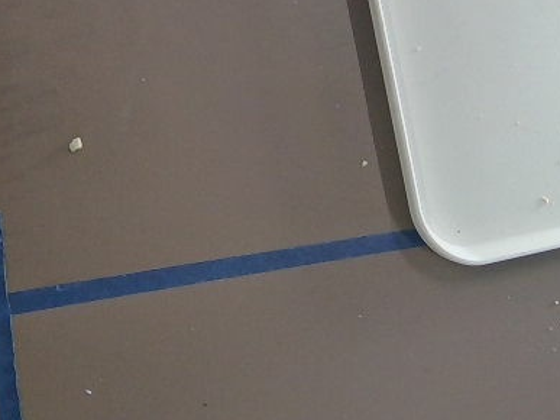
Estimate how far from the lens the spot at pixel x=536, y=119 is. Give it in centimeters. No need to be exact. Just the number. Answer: 39
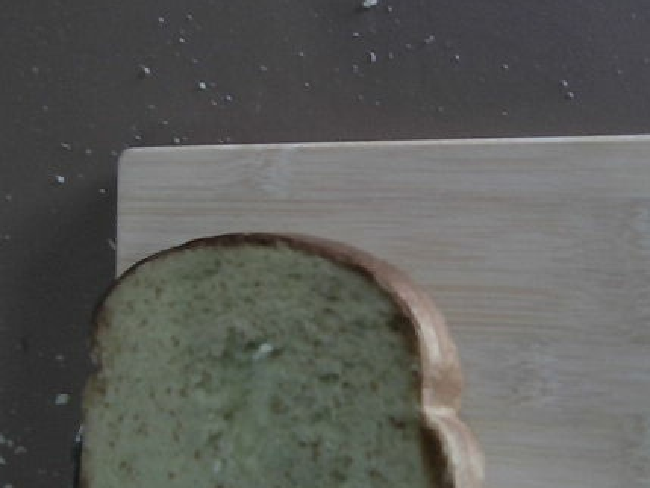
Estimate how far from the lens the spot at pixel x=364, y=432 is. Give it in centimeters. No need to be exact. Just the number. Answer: 15
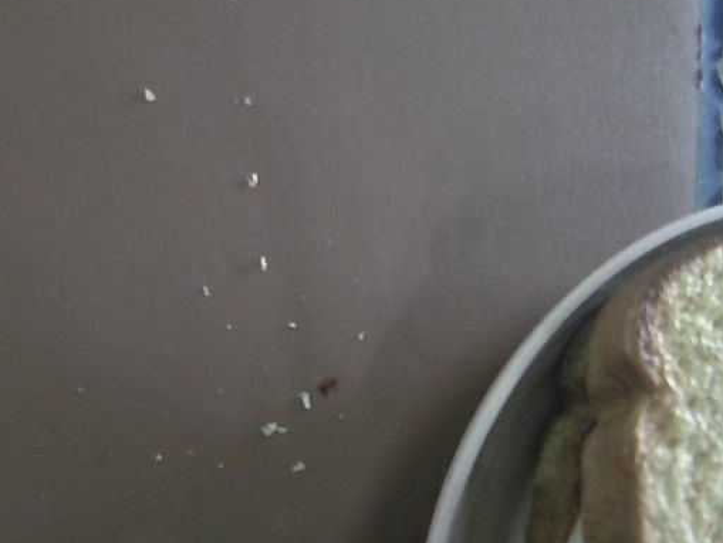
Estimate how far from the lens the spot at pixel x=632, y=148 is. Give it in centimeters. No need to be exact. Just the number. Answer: 18
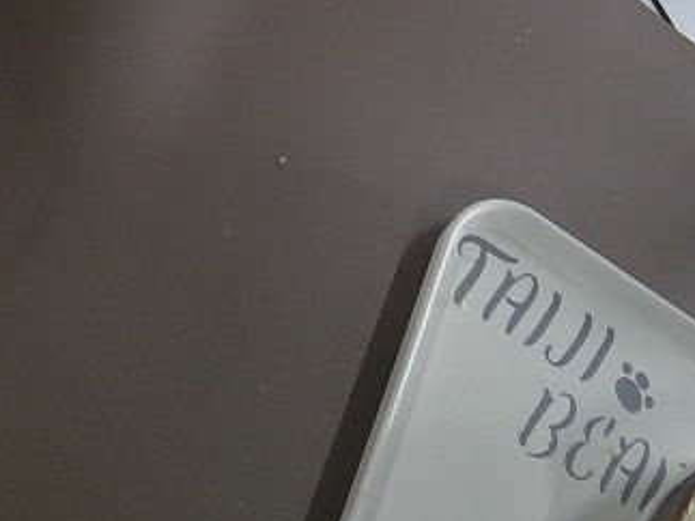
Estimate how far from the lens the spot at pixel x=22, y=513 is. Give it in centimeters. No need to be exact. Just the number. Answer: 29
